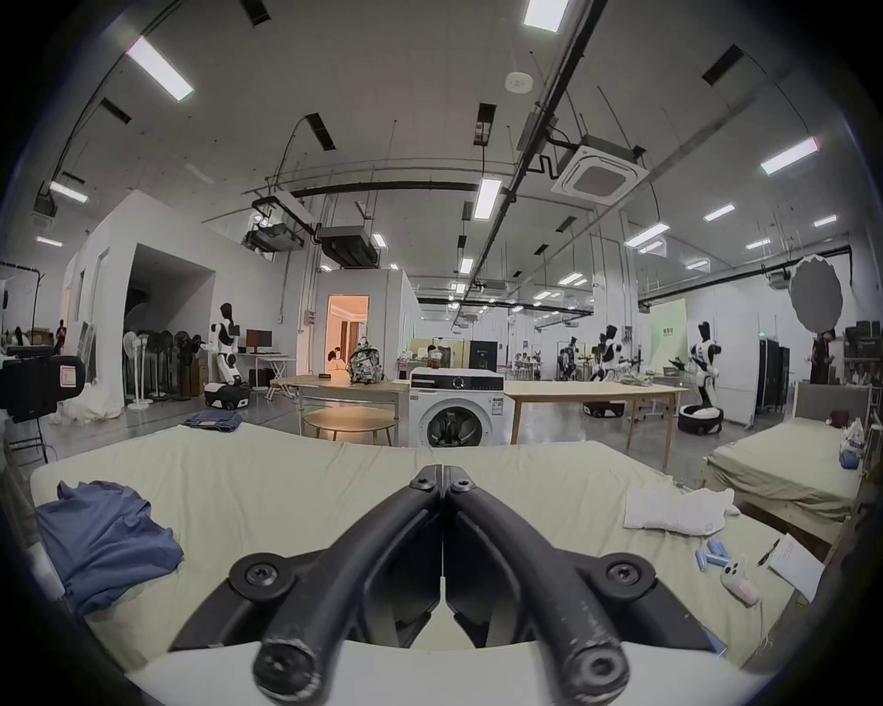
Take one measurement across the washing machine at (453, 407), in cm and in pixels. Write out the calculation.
Actual size ≈ 58.9 cm
Edges: (409, 407), (502, 408)
Apparent size = sqrt((502 - 409)^2 + (408 - 407)^2) = 93 px
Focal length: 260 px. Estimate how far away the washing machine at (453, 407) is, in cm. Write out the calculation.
Distance = focal length * actual size / apparent size = 260 * 58.9 / 93 = 164.7 cm
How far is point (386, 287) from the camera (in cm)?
663.7
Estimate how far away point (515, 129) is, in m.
3.768
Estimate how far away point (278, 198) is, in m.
3.333
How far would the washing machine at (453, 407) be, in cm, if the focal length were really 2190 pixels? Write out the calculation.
Distance = focal length * actual size / apparent size = 2190 * 58.9 / 93 = 1387.0 cm
